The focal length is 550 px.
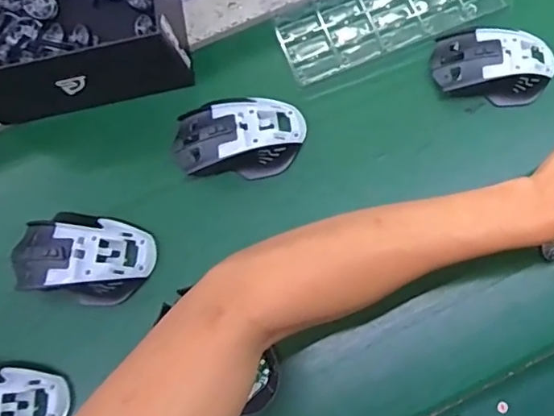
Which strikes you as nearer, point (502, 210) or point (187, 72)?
point (502, 210)

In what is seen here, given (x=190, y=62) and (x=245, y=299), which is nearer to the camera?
(x=245, y=299)

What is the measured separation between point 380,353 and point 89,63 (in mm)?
346

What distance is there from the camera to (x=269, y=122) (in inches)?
19.81

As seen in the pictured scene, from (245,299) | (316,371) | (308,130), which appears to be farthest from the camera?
(308,130)

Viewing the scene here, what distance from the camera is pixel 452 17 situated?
0.50m

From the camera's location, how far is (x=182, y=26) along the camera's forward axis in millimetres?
557

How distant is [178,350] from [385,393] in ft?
0.66

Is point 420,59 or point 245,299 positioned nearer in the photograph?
point 245,299

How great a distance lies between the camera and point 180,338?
0.35 meters

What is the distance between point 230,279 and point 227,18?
0.30 metres

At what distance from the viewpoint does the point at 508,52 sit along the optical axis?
0.47 meters

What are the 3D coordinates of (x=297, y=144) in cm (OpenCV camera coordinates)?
(2.1, -5.8, 50.7)

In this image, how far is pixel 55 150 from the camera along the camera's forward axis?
561mm

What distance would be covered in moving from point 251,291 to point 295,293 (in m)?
0.03

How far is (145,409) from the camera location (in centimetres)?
31.7

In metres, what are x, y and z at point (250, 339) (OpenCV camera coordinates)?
(-0.014, 0.081, 0.351)

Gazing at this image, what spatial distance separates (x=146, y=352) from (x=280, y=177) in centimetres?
22.0

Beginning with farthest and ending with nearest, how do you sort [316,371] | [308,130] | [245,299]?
1. [308,130]
2. [316,371]
3. [245,299]

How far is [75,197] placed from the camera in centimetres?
55.0

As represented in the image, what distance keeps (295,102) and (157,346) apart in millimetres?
262

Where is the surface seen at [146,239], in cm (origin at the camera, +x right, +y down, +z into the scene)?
(-10.9, 2.7, 50.9)

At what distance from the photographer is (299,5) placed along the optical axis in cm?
54.9
